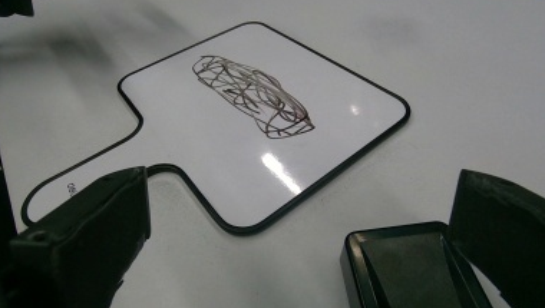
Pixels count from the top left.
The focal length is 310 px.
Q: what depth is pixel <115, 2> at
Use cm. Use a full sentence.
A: Seen from the camera, pixel <115, 2> lies at a depth of 41.4 cm.
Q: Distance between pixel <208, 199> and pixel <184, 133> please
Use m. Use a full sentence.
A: The actual distance between pixel <208, 199> and pixel <184, 133> is close to 0.064 m.
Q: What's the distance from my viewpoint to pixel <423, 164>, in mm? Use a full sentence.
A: The range from the camera to pixel <423, 164> is 198 mm.
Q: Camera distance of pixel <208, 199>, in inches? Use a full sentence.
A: The distance between the lens and pixel <208, 199> is 7.4 in.
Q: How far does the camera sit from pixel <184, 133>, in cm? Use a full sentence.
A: The distance from the camera to pixel <184, 133> is 22.8 cm.
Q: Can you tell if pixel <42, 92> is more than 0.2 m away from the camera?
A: yes
